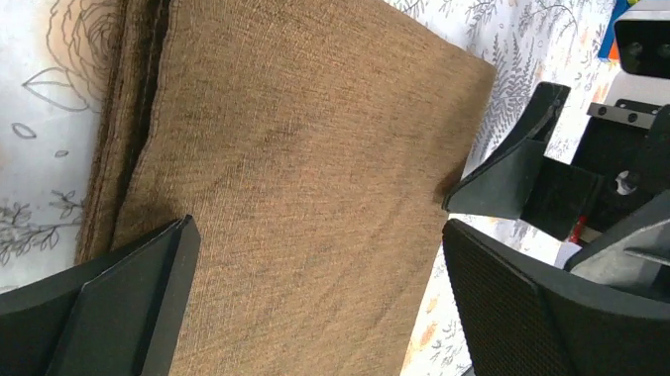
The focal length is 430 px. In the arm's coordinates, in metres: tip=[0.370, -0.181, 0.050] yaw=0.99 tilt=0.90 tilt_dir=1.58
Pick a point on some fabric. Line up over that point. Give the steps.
Fabric: at (310, 116)
Where the gripper would land: (254, 191)
Offset right in the image ≈ 0.030 m
Offset up in the image ≈ 0.025 m
Image right, in the arm's axes = (cos(yaw), sin(yaw)) = (cos(0.99), sin(0.99)) = (0.549, 0.836)
Image up, in the arm's axes = (-sin(yaw), cos(yaw)) = (-0.836, 0.549)
Move = offset right · image right + offset up · image up = 0.030 · (0.549, 0.836) + 0.025 · (-0.836, 0.549) = (-0.004, 0.039) m
Target = tip + move = (0.370, -0.181) + (-0.004, 0.039) = (0.366, -0.142) m
Length of the move = √((-0.004)² + 0.039²) = 0.039 m
Already lined up (within 0.02 m)? 0.039 ≥ 0.02, so no
